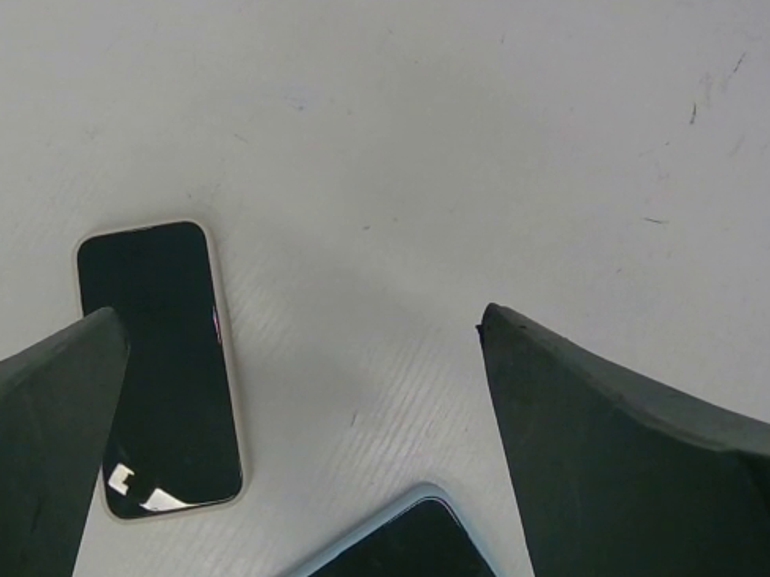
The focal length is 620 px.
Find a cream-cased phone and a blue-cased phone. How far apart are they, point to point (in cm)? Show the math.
Cream-cased phone: at (158, 368), depth: about 31.6 cm
Blue-cased phone: at (387, 573), depth: about 30.3 cm
Difference in the image plane: about 15.3 cm
Depth difference = 31.6 - 30.3 = 1.3 cm
Straight-line distance = sqrt(difference in the image plane^2 + depth difference^2) = sqrt(15.3^2 + 1.3^2) = 15.4 cm
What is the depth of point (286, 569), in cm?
31.1
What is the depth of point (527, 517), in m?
0.120
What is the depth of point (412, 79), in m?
0.352
